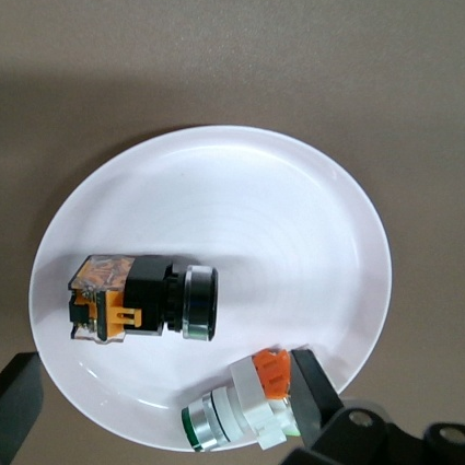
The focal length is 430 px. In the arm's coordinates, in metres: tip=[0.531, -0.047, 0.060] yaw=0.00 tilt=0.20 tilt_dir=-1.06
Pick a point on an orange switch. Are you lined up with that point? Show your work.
Orange switch: at (141, 299)
Spot straight below the gripper: (162, 321)
Offset right in the image: about -0.009 m
Offset up in the image: about 0.011 m
Image right, in the arm's axes = (cos(yaw), sin(yaw)) = (cos(0.00), sin(0.00)) = (1.000, 0.000)
Image up, in the arm's axes = (-sin(yaw), cos(yaw)) = (0.000, 1.000)
Move = offset right * image right + offset up * image up = -0.009 * (1.000, 0.000) + 0.011 * (0.000, 1.000) = (-0.009, 0.011) m
Goal = tip + move = (0.531, -0.047) + (-0.009, 0.011) = (0.522, -0.036) m
Length of the move = sqrt((-0.009)^2 + 0.011^2) = 0.014 m
Lined up (within 0.02 m)? 0.014 < 0.02, so yes
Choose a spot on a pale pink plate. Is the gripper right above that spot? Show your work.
Pale pink plate: at (278, 224)
Spot straight below the gripper: (162, 321)
Offset right in the image: about 0.063 m
Offset up in the image: about 0.031 m
Image right, in the arm's axes = (cos(yaw), sin(yaw)) = (cos(0.00), sin(0.00)) = (1.000, 0.000)
Image up, in the arm's axes = (-sin(yaw), cos(yaw)) = (0.000, 1.000)
Move = offset right * image right + offset up * image up = 0.063 * (1.000, 0.000) + 0.031 * (0.000, 1.000) = (0.063, 0.031) m
Goal = tip + move = (0.531, -0.047) + (0.063, 0.031) = (0.594, -0.016) m
Length of the move = sqrt(0.063^2 + 0.031^2) = 0.070 m
Lined up (within 0.02 m)? 0.070 >= 0.02, so no
